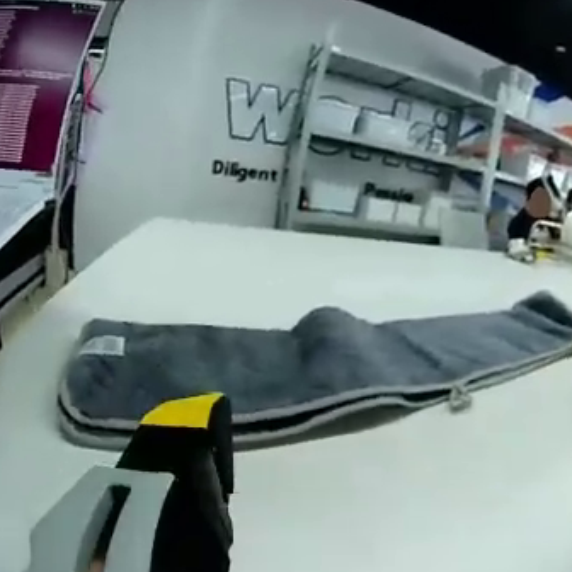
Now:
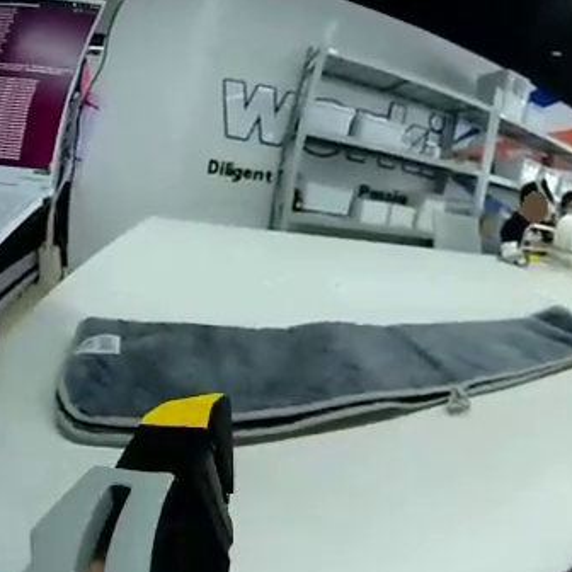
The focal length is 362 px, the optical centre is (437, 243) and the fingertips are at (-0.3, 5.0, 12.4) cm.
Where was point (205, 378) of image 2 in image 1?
[208, 379]
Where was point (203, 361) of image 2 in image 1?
[207, 362]
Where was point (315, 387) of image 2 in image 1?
[317, 385]
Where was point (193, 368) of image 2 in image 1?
[196, 369]
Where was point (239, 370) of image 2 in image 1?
[242, 370]
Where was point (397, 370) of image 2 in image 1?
[398, 367]
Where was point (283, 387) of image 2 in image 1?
[286, 386]
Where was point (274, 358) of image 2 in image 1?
[278, 358]
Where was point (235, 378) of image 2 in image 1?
[238, 379]
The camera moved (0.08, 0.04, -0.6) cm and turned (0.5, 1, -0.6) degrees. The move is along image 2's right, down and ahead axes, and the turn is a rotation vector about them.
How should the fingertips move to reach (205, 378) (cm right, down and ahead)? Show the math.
Match in image 1: (208, 379)
Lens distortion: too large to triangulate
Estimated depth ≈ 24.4 cm
Right of the camera ≈ -19.6 cm
Down from the camera ≈ 11.4 cm
Offset = (right, down, depth) - fingertips = (-19.6, 11.4, 24.4) - (-0.3, 5.0, 12.4) = (-19.3, 6.4, 12.0) cm
If I closed now, would that point be between the fingertips? no
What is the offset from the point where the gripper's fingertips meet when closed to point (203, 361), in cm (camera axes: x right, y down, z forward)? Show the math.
Match in image 1: (207, 362)
Lens distortion: too large to triangulate
Estimated depth ≈ 26.7 cm
Right of the camera ≈ -21.3 cm
Down from the camera ≈ 10.8 cm
Offset = (right, down, depth) - fingertips = (-21.3, 10.8, 26.7) - (-0.3, 5.0, 12.4) = (-21.0, 5.8, 14.3) cm
If I closed now, would that point be between the fingertips? no
